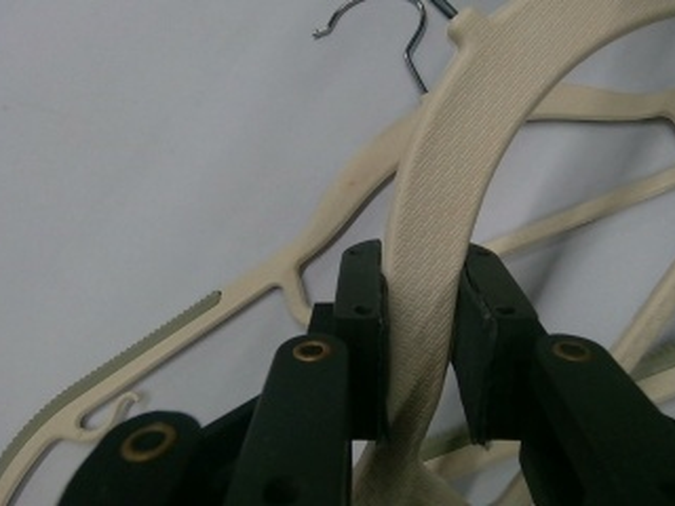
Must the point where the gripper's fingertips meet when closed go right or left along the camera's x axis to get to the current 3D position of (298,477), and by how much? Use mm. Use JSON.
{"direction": "left", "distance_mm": 22}

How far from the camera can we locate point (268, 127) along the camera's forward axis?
0.205m

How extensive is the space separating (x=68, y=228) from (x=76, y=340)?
0.056 metres

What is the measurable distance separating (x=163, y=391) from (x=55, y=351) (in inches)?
2.17

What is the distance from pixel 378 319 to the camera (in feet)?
0.243

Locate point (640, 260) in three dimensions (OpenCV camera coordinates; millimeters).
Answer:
(96, 2, 139)

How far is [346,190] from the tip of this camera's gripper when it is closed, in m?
0.072

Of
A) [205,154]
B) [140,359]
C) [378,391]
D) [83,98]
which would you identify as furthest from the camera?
[83,98]

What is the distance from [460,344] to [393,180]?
0.321 ft

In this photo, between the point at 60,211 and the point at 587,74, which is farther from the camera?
the point at 60,211

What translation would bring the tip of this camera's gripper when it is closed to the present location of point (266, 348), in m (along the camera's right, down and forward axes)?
(-0.042, 0.027, 0.052)

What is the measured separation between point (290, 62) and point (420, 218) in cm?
16.5

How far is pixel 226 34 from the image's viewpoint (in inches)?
9.33

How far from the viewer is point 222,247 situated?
18.7 centimetres

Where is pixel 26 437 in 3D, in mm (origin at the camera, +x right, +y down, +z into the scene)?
(-116, 69, 178)

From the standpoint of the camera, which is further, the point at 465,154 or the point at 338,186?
the point at 338,186

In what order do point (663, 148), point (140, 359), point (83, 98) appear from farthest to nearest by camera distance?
1. point (83, 98)
2. point (140, 359)
3. point (663, 148)

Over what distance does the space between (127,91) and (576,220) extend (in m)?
0.221

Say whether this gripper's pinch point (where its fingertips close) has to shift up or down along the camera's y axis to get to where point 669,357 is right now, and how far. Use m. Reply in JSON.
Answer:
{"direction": "down", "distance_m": 0.023}

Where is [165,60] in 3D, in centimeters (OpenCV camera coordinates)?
(-8.9, -10.0, 24.3)

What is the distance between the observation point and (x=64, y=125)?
245 millimetres

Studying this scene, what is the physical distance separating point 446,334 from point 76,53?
279 mm

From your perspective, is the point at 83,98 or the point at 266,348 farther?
the point at 83,98

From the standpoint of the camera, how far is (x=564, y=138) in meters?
0.162

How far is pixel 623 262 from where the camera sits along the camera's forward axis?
0.140 m

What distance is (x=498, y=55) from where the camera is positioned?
77 mm

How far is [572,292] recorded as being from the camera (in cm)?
14.1
